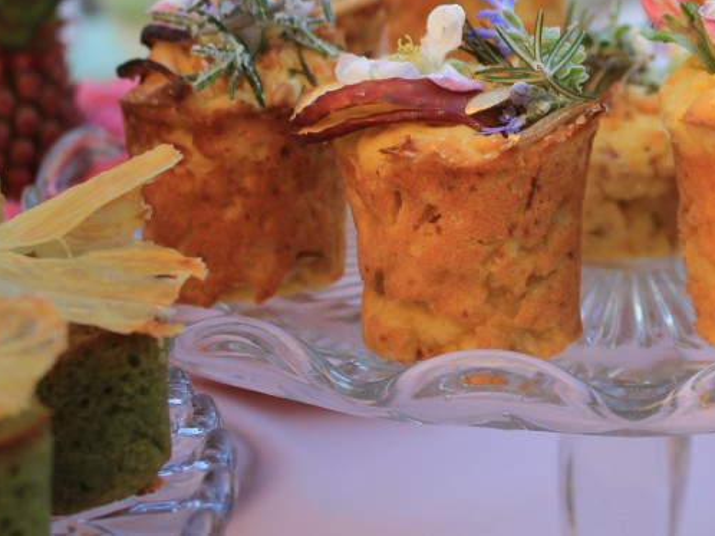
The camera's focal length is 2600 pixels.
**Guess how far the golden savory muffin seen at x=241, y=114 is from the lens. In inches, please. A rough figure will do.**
28 inches

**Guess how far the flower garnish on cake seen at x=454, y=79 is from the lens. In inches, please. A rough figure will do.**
26 inches

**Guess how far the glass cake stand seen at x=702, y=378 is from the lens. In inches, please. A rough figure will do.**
25 inches

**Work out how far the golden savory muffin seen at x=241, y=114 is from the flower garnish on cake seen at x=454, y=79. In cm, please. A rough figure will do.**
7 centimetres

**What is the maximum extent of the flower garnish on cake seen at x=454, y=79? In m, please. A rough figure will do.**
0.07 metres

